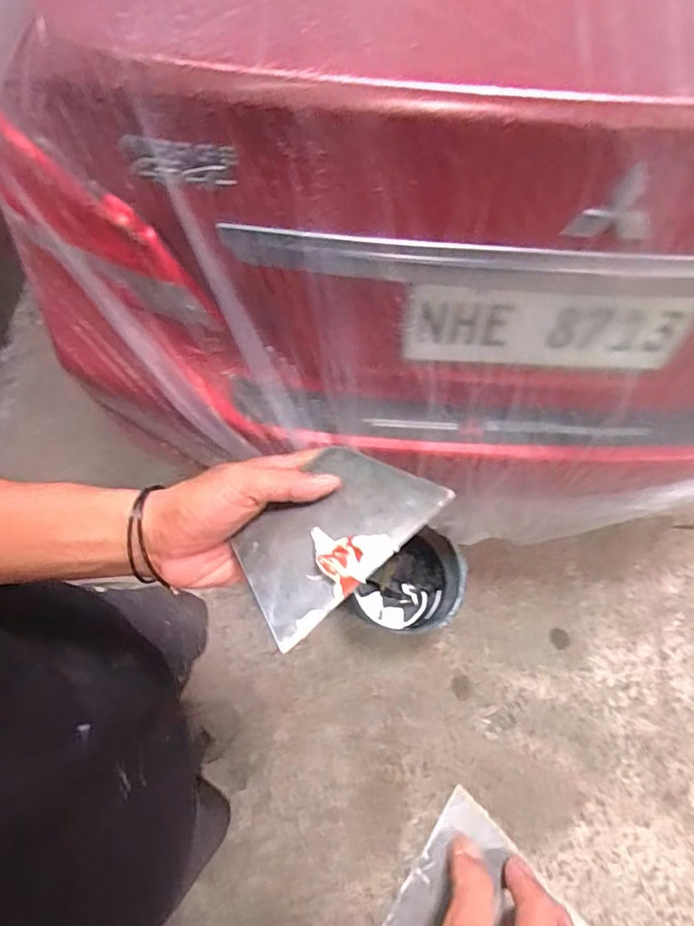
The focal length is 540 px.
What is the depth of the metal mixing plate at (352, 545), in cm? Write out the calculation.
Opposite edges: (442, 485), (280, 652)
Real size ≈ 15.5 cm
Apparent size = √((442 - 280)² + (652 - 485)²) = 233 px
Distance = focal length · real size / apparent size = 540 · 15.5 / 233 = 35.9 cm
